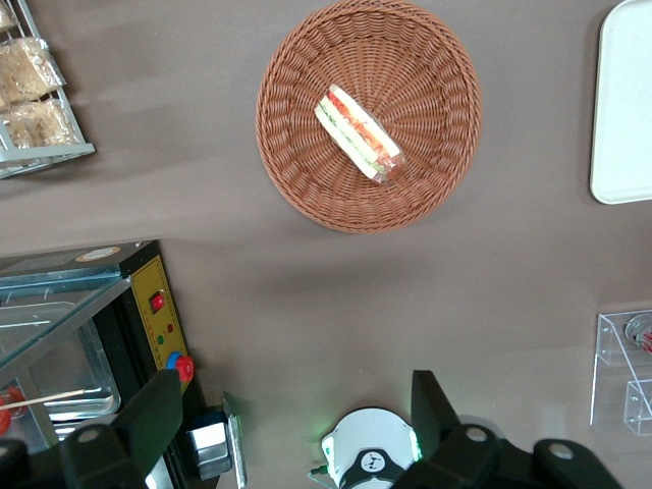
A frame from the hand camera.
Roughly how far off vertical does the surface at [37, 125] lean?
86°
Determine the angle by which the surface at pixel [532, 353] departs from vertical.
90°
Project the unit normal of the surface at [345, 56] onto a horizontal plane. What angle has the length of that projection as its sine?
1°
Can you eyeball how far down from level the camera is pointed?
72°
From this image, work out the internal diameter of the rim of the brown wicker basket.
0.276 meters
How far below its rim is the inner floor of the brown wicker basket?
0.044 meters
